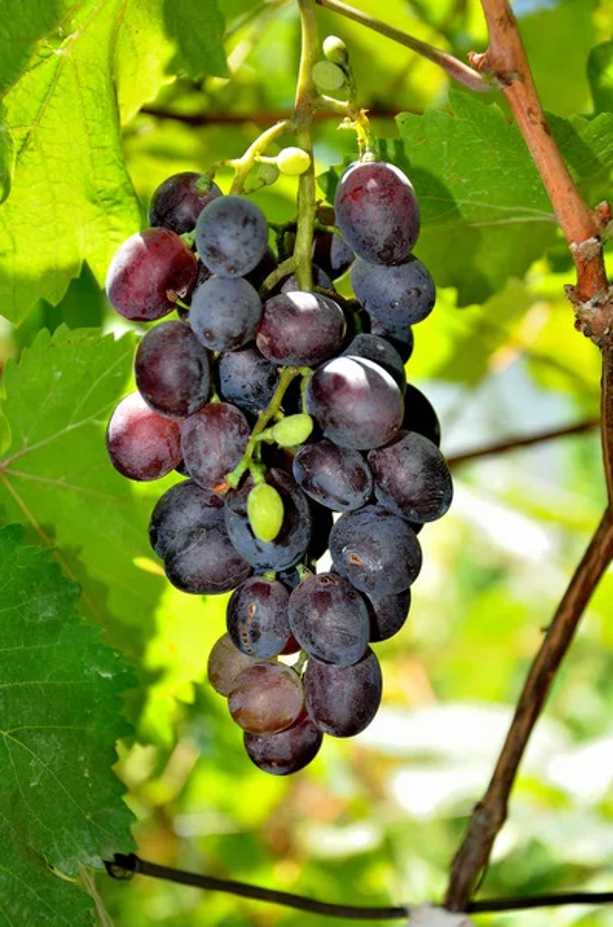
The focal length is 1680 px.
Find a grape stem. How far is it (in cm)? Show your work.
Location: (264, 422)
Edge pixels: (229, 485), (295, 368)
Apparent size = √((295 − 229)² + (485 − 368)²) = 134 px
Real size ≈ 3.3 cm
Depth = focal length × real size ÷ apparent size = 1680 × 3.3 ÷ 134 = 41.4 cm
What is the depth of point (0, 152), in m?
0.484
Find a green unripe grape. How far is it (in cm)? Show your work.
Location: (264, 512)
Edge pixels: (261, 484), (267, 539)
Apparent size = √((267 − 261)² + (539 − 484)²) = 55 px
Real size ≈ 1.3 cm
Depth = focal length × real size ÷ apparent size = 1680 × 1.3 ÷ 55 = 39.7 cm
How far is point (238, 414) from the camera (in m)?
0.412
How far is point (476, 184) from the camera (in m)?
0.517
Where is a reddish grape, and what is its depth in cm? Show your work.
Location: (377, 212)
Edge pixels: (363, 164), (392, 263)
Apparent size = √((392 − 363)² + (263 − 164)²) = 103 px
Real size ≈ 2.5 cm
Depth = focal length × real size ÷ apparent size = 1680 × 2.5 ÷ 103 = 40.8 cm
